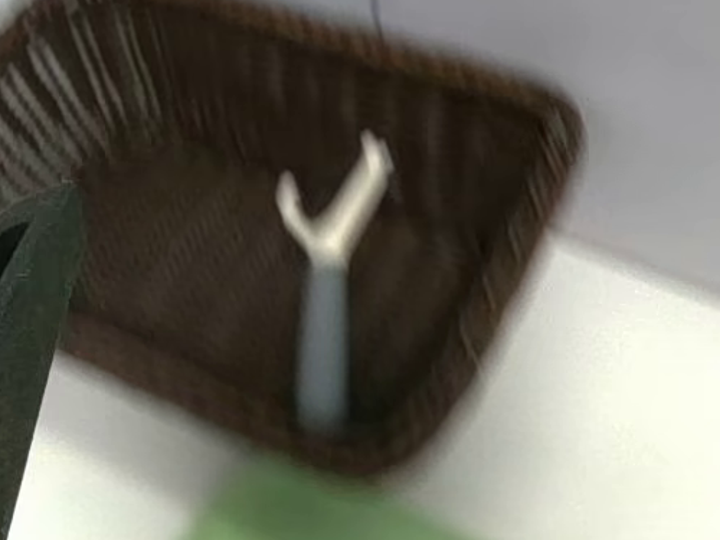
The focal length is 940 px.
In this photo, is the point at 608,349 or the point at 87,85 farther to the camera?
the point at 87,85

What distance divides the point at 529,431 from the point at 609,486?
1.64 inches

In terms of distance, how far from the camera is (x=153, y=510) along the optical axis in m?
0.420

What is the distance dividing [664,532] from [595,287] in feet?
0.406

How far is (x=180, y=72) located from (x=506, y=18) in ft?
0.643

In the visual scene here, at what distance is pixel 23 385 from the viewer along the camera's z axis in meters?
0.097

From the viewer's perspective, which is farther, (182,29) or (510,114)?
(182,29)

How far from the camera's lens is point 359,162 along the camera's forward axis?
1.567 ft

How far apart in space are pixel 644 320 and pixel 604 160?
0.082 meters

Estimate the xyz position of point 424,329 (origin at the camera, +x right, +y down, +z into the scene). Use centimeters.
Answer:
(3.0, 2.8, 45.0)

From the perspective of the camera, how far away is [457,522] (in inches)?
15.88

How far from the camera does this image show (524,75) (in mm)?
406

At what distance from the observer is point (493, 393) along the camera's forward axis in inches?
17.22

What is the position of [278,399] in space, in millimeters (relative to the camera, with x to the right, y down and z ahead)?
(-38, 60, 435)

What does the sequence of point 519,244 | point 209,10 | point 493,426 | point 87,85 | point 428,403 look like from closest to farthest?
point 428,403
point 519,244
point 493,426
point 209,10
point 87,85

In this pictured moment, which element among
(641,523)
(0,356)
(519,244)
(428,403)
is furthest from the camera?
(641,523)

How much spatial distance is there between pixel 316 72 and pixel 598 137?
5.47 inches

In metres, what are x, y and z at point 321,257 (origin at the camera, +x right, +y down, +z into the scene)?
(-0.018, -0.006, 0.441)

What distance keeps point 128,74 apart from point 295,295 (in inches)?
6.68

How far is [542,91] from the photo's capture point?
0.397 m

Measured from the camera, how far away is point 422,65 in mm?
422

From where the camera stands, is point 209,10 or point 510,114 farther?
point 209,10

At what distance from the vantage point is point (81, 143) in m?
0.521
